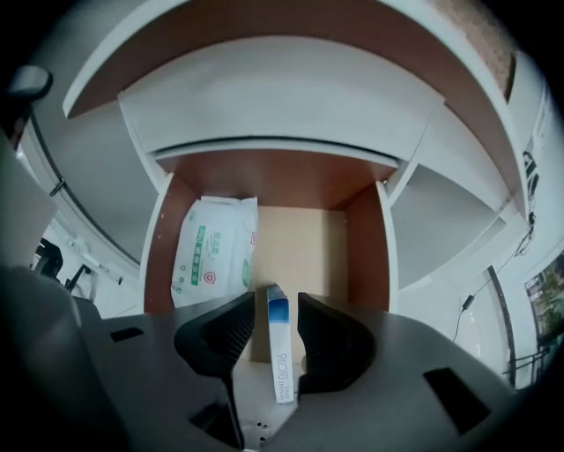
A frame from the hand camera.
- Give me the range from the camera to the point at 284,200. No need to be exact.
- 0.20 m.
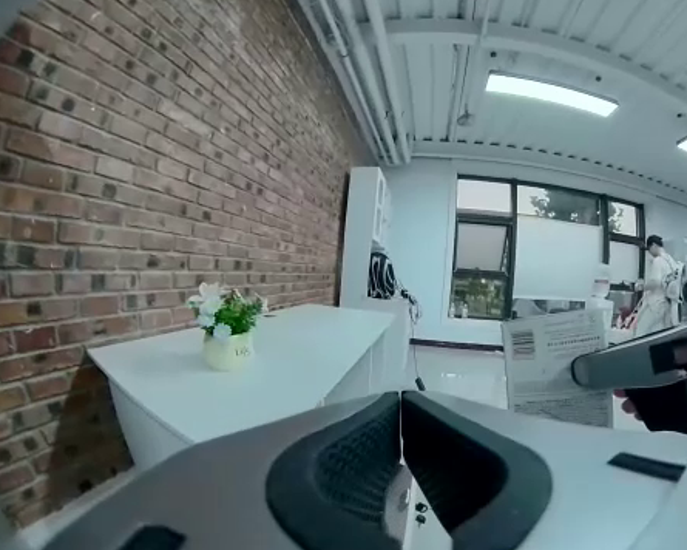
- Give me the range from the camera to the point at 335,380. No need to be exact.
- 0.49 m.
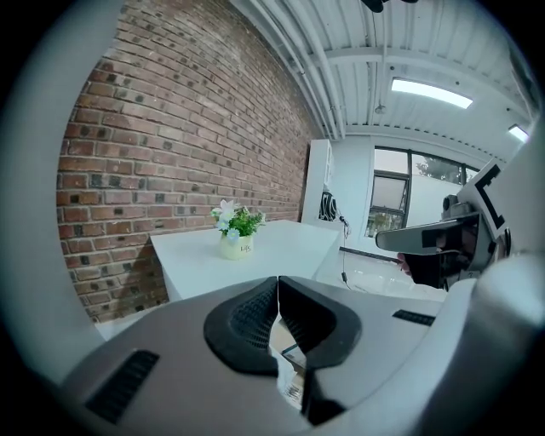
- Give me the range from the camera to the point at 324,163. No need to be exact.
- 1.62 m.
